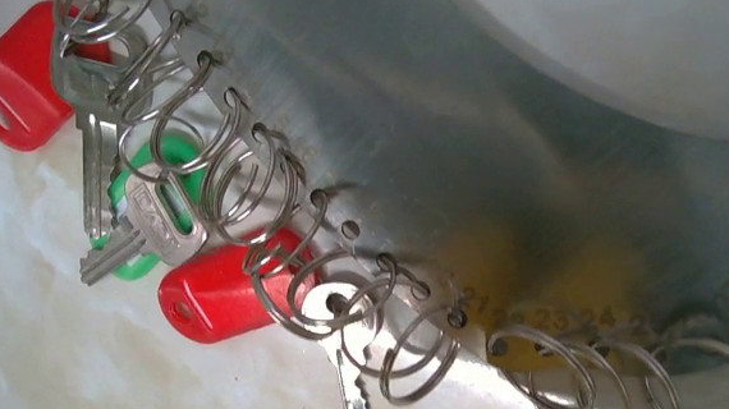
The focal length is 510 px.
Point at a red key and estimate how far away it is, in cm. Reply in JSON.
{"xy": [27, 111], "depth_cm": 12.7}
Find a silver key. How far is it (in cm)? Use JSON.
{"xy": [360, 334], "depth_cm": 11.8}
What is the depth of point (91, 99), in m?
0.124
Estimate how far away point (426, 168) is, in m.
0.100
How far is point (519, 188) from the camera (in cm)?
9.5
